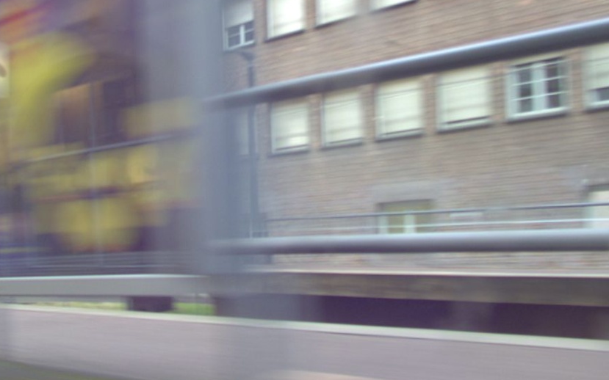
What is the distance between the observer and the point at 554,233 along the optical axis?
167 centimetres

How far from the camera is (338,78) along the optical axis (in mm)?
2018

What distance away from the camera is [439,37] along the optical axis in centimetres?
182

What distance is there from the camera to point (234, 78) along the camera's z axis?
7.31 feet

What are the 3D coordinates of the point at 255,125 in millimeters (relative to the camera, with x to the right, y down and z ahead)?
(-154, -191, 2259)

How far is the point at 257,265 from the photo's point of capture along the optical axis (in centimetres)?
194

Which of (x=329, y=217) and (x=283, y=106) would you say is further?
(x=283, y=106)

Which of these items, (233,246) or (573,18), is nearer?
(573,18)

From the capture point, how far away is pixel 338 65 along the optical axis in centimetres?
192

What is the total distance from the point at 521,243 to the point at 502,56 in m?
0.43

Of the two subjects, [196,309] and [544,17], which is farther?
[196,309]

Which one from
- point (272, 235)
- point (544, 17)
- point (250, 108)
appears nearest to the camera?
point (544, 17)

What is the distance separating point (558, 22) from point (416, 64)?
305 millimetres

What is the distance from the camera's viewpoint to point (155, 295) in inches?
555

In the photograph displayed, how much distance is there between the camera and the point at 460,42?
178cm

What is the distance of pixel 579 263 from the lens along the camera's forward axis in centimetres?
161

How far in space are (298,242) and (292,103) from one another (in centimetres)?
43

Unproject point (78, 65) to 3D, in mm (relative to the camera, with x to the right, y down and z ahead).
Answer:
(-771, -416, 2459)

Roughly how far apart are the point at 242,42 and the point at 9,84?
3.33ft

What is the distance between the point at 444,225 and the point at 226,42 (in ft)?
2.90

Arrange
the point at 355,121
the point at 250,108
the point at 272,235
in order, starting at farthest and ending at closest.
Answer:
the point at 250,108 > the point at 272,235 > the point at 355,121

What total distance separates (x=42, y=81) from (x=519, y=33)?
5.27ft

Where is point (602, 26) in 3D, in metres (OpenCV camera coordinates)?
(0.59, -0.32, 1.63)
